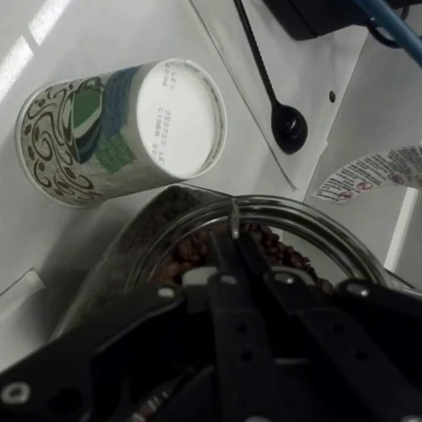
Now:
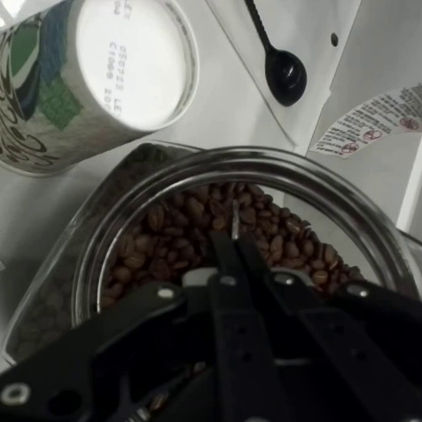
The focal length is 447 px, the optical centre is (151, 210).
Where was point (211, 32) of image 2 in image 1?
[226, 89]
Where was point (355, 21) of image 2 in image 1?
[351, 82]
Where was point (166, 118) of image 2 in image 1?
[199, 168]
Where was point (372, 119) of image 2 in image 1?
[364, 172]
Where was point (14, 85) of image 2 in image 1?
[74, 135]
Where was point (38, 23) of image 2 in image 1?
[100, 88]
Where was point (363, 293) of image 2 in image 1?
on the gripper
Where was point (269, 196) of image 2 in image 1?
[276, 235]
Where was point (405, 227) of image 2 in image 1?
[391, 269]
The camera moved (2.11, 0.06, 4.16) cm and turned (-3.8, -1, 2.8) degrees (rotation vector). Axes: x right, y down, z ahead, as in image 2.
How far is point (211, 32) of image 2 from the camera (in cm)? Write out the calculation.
Same point in image 1: (226, 89)
Lens distortion: small
Without the rotation = (226, 89) rotated by (3.8, 1, -2.8) degrees = (229, 52)
Parallax in y = 52 - 32 = 20 px
Pixels from centre = 52 - 210 = -158 px
Depth = (focal length × move down - pixels from centre × move ahead) / parallax = (447 × 0.06 - (-158) × 4.16) / 20 = (26.82 - (-657.28)) / 20 = 684.1 / 20 = 34.2 cm
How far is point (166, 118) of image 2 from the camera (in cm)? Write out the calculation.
Same point in image 1: (199, 168)
Lens distortion: small
Without the rotation = (199, 168) rotated by (3.8, 1, -2.8) degrees = (204, 135)
Parallax in x = 204 - 166 = 38 px
Pixels from centre = 204 - 151 = 53 px
Depth = (focal length × move right - pixels from centre × move ahead) / parallax = (447 × 2.11 - 53 × 4.16) / 38 = (943.17 - 220.48) / 38 = 722.69 / 38 = 19.0 cm
